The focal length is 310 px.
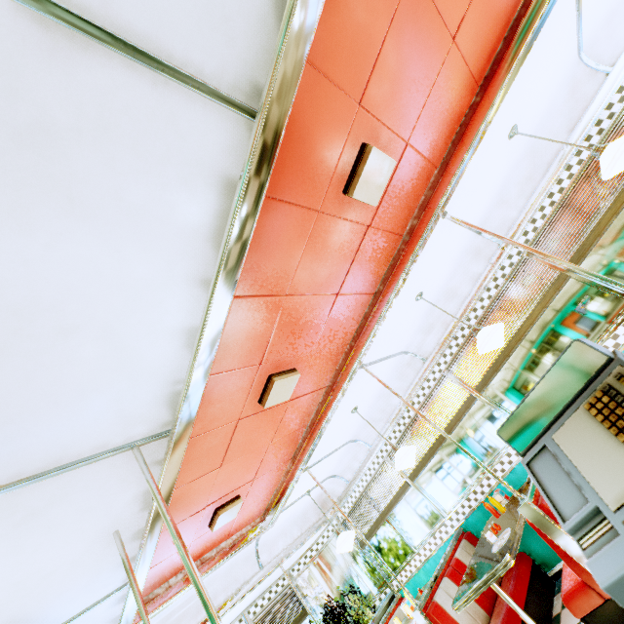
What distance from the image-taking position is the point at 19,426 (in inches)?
56.3

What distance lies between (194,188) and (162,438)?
5.41 feet

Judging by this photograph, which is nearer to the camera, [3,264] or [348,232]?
[3,264]

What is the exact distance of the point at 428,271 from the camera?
3.80 metres

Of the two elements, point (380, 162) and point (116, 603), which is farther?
point (116, 603)

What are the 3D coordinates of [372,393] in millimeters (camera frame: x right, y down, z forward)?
(980, 1309, 5016)

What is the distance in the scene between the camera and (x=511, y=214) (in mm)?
4062

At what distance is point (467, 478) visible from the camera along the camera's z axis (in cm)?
475

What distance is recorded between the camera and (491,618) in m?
3.58

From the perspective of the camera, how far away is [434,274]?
3.99m

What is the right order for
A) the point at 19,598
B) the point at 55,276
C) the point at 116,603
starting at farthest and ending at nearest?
the point at 116,603 > the point at 19,598 > the point at 55,276

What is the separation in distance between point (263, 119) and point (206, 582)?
573 centimetres

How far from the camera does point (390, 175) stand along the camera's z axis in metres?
2.32

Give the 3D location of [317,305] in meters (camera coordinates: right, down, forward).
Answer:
(0.05, -0.06, 2.78)

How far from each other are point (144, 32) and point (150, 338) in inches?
49.9

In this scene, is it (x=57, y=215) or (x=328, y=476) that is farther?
(x=328, y=476)

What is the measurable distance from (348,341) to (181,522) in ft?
8.45

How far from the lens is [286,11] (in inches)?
46.9

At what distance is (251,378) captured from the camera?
268 centimetres

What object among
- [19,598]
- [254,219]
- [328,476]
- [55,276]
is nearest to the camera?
[55,276]

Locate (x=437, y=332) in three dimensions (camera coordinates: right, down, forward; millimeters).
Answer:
(1918, 321, 4777)

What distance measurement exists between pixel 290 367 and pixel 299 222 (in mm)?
1474

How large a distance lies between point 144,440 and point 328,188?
2.03 m
